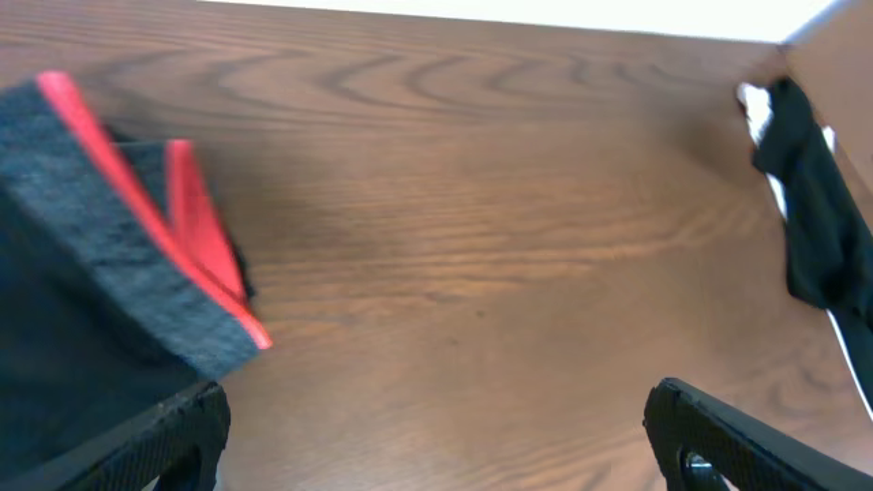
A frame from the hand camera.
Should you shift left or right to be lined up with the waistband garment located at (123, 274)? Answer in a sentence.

To grasp the waistband garment located at (123, 274), the jaws have to slide left.

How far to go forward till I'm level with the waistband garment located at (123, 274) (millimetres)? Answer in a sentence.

Only counting the approach direction, the waistband garment located at (123, 274) is forward of the fingertip plane by 135 millimeters.

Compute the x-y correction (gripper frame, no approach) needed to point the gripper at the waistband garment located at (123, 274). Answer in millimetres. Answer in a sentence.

In the gripper's frame, pointing the fingers straight at the waistband garment located at (123, 274) calls for a shift of 170 millimeters left and 46 millimeters down.

